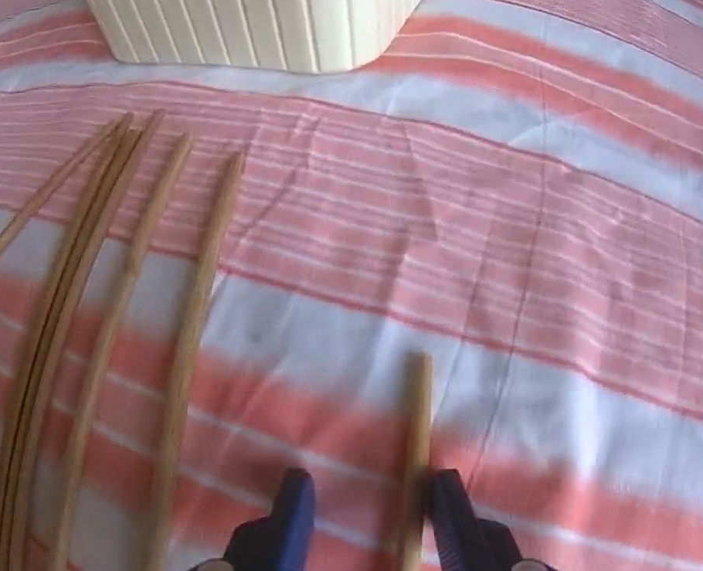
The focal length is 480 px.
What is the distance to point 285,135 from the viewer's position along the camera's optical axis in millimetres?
173

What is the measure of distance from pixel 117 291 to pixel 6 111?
18.3 cm

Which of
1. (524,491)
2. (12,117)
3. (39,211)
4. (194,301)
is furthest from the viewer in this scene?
(12,117)

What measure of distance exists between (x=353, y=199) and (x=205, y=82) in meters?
0.101

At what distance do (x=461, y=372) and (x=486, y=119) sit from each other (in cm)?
10.1

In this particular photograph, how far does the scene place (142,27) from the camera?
188 mm

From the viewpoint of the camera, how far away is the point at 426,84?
0.182 metres

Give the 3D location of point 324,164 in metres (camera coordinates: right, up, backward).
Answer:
(-0.010, 0.043, -0.166)

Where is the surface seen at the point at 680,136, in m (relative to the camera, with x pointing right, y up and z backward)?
(0.143, 0.072, -0.166)

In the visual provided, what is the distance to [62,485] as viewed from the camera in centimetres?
11.7

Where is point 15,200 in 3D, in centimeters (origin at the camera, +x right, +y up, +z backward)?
(-15.5, 4.6, -17.8)

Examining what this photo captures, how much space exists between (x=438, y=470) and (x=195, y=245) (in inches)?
4.13

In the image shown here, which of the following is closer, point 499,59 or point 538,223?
point 538,223

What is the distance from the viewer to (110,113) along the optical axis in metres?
0.194

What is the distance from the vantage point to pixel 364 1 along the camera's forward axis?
0.539ft

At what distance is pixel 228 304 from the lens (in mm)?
143

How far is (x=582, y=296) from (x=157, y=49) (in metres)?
0.215

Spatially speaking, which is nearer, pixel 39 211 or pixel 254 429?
pixel 254 429

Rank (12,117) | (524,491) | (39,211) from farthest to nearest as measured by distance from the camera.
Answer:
(12,117)
(39,211)
(524,491)

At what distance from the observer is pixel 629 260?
0.139 meters

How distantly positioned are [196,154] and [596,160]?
15.3 cm

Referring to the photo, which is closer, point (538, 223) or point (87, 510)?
point (87, 510)

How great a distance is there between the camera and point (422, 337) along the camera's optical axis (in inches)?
5.24
